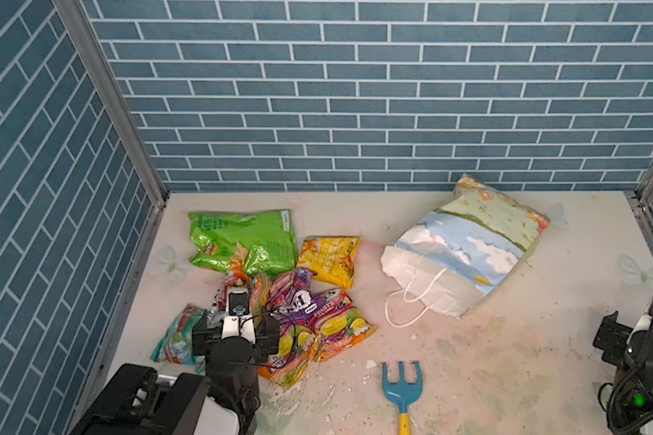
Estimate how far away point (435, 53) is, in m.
1.00
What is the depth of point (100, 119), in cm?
104.6
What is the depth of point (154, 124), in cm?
113.7
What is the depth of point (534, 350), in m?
0.98
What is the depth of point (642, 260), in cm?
112.9
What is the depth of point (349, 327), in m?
0.96
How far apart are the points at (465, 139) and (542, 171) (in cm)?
22.1
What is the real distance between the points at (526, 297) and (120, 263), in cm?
88.1
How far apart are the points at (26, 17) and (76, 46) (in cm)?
13.4
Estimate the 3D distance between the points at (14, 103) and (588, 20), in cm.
99.0
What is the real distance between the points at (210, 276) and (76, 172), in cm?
31.7
